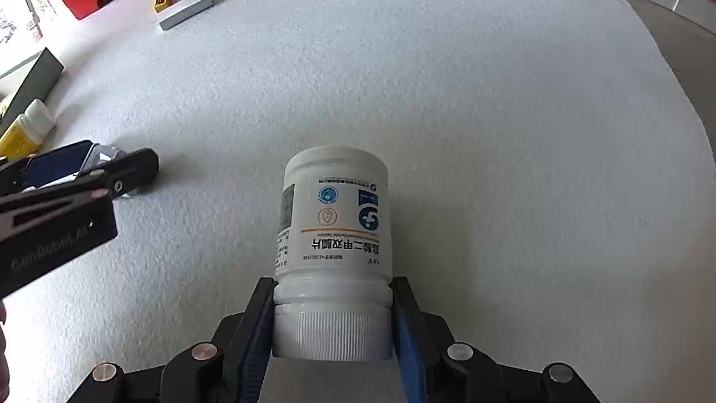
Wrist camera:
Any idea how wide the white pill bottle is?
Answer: 1.4 inches.
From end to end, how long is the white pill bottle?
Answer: 2.6 inches.
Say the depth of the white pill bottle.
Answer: 4.0 inches.
